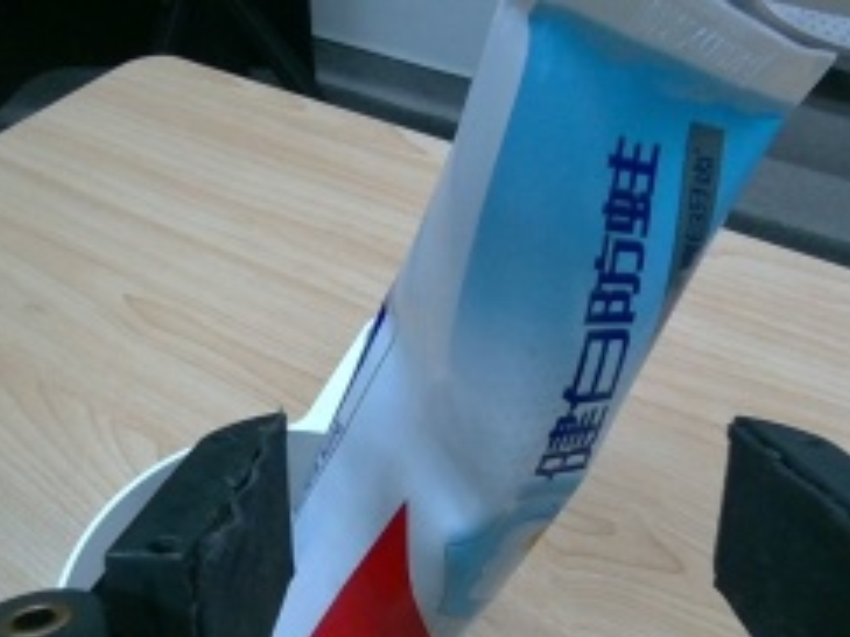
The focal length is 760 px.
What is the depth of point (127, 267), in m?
0.344
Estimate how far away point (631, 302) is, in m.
0.075
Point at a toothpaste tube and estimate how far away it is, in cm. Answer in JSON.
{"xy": [634, 96], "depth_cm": 6.6}
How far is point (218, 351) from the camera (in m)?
0.310
